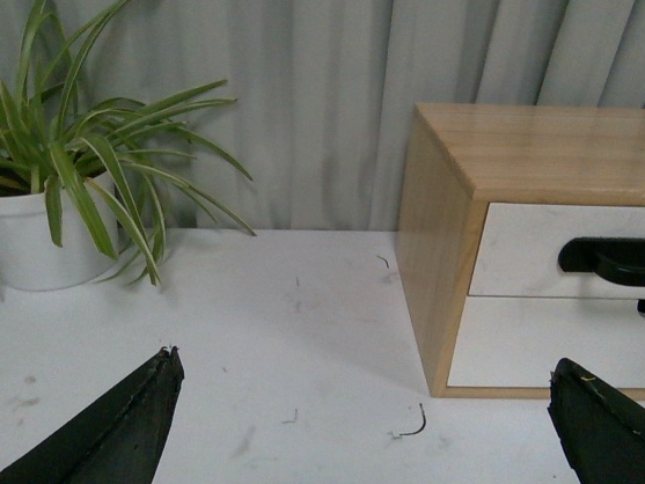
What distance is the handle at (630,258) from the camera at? 33.2 centimetres
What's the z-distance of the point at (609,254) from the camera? 33.5 centimetres
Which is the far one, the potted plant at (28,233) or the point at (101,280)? the point at (101,280)
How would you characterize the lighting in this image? Soft and somewhat dim.
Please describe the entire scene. A white, slightly marked surface stretches out before a pale, pleated curtain, with a green, long-leaved plant in a white pot at the left and a light wooden drawer unit with black handles at the right. The middle of the surface is largely clear apart from smudges and a few thin dark marks or strands. Two dark gripper fingers extend into view from the lower corners.
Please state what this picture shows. The picture shows a white surface with a leafy plant in a white pot on the left and a wooden unit with white drawer fronts on the right, in front of a pale curtain.
